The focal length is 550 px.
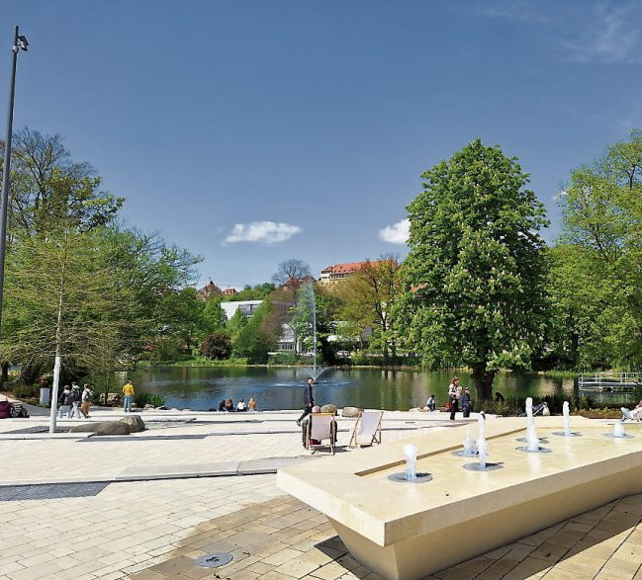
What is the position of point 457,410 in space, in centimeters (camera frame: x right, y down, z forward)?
(593, 525, 2406)

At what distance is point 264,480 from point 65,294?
1237 cm

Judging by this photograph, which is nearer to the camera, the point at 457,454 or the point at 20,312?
the point at 457,454

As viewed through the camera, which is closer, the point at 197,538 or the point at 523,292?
the point at 197,538

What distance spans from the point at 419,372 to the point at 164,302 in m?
34.0

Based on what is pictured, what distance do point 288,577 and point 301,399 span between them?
111 ft

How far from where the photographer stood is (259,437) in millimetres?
16031

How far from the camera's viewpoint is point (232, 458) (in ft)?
40.5

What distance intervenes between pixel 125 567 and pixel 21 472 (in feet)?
21.2

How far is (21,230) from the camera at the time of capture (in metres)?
32.4

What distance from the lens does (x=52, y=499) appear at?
349 inches

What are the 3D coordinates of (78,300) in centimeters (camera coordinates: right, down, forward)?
(-936, 42, 2138)

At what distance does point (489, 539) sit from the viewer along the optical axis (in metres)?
5.73

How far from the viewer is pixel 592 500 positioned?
7039 mm

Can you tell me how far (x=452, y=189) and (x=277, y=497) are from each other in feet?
68.1

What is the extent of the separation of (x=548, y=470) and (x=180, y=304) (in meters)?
32.5

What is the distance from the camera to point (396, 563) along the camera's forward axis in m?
4.96

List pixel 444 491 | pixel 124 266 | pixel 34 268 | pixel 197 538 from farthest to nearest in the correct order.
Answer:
pixel 124 266
pixel 34 268
pixel 197 538
pixel 444 491

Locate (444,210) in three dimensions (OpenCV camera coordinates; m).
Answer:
(5.85, -3.75, 26.20)

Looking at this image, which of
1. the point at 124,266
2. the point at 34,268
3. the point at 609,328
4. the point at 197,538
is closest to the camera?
the point at 197,538

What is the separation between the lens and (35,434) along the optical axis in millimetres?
17062

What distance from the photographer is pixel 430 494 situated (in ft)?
17.1
